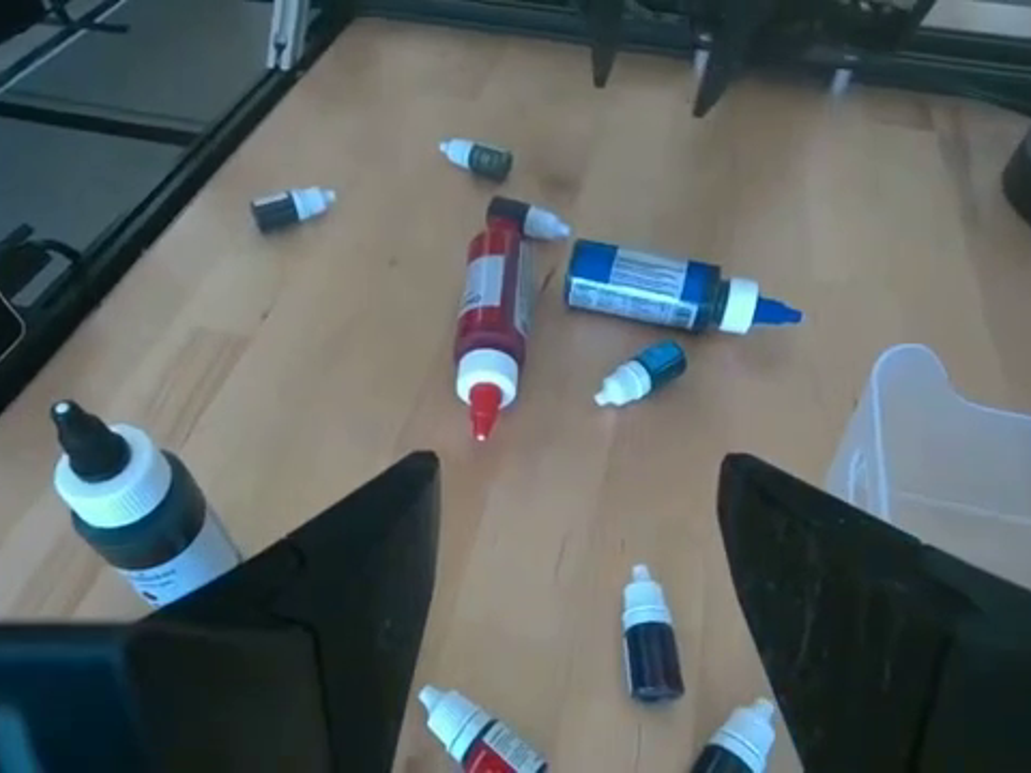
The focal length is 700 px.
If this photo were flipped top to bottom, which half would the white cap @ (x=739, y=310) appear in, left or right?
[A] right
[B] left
A
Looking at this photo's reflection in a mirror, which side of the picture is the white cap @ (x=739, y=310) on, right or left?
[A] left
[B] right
A
